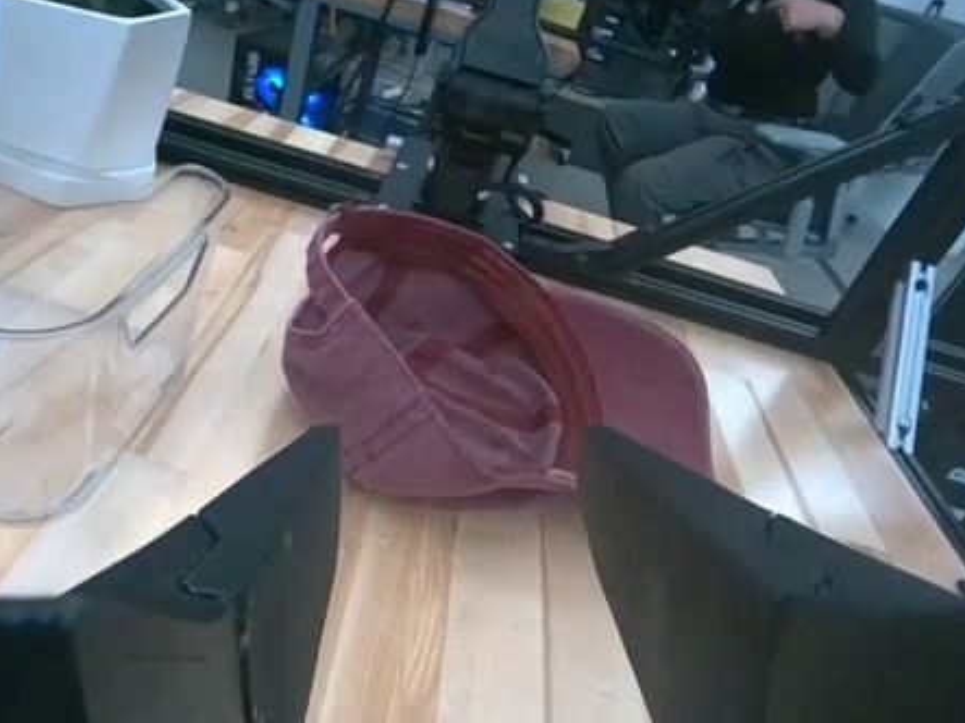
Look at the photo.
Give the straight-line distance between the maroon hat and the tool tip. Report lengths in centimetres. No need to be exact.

35 cm.

